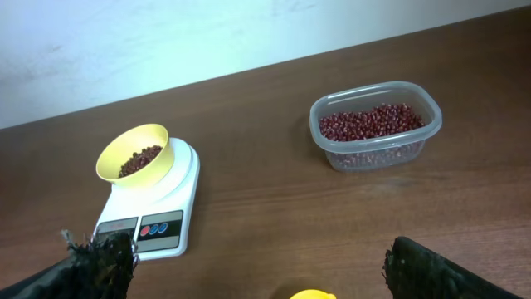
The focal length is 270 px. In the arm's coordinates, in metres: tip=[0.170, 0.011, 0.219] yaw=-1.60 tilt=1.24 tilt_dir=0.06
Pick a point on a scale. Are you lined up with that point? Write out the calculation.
Scale: pixel (146, 212)
Spot straight below the gripper: below the picture
Gap right in the picture ~ -0.235 m
Gap up in the picture ~ 0.179 m
Picture right, in the arm's axes = (cos(yaw), sin(yaw)) = (cos(-1.60), sin(-1.60)) = (-0.029, -1.000)
Picture up, in the arm's axes = (-sin(yaw), cos(yaw)) = (1.000, -0.029)
Move = gap right * picture right + gap up * picture up = -0.235 * (-0.029, -1.000) + 0.179 * (1.000, -0.029) = (0.186, 0.230) m
Target = tip + move = (0.170, 0.011) + (0.186, 0.230) = (0.356, 0.241) m
Distance to move = sqrt(0.186**2 + 0.230**2) = 0.296 m
Lined up (within 0.02 m)? 0.296 >= 0.02, so no
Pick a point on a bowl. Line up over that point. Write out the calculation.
Bowl: pixel (148, 135)
Spot straight below the gripper: below the picture
Gap right in the picture ~ -0.250 m
Gap up in the picture ~ 0.307 m
Picture right, in the arm's axes = (cos(yaw), sin(yaw)) = (cos(-1.60), sin(-1.60)) = (-0.029, -1.000)
Picture up, in the arm's axes = (-sin(yaw), cos(yaw)) = (1.000, -0.029)
Move = gap right * picture right + gap up * picture up = -0.250 * (-0.029, -1.000) + 0.307 * (1.000, -0.029) = (0.314, 0.241) m
Target = tip + move = (0.170, 0.011) + (0.314, 0.241) = (0.484, 0.252) m
Distance to move = sqrt(0.314**2 + 0.241**2) = 0.396 m
Lined up to begin with (within 0.02 m)? 0.396 >= 0.02, so no
